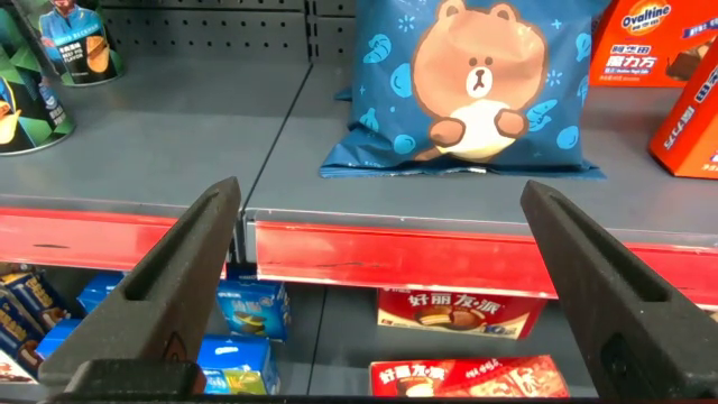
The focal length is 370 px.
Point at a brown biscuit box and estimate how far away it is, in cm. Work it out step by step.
Pixel: (482, 314)
Opposite edges: (378, 308), (536, 319)
Apparent size = sqrt((536 - 378)^2 + (319 - 308)^2) = 158 px
Actual size ≈ 26.7 cm
Depth = focal length * actual size / apparent size = 370 * 26.7 / 158 = 62.5 cm
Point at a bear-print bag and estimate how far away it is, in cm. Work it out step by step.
Pixel: (469, 83)
Opposite edges: (351, 88), (587, 88)
Apparent size = 587 - 351 = 236 px
Actual size ≈ 16.5 cm
Depth = focal length * actual size / apparent size = 370 * 16.5 / 236 = 25.9 cm
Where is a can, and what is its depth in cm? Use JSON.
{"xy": [65, 21], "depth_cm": 37.7}
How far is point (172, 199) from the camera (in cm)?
26.1
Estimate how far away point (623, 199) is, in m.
0.264
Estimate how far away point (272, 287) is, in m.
0.567
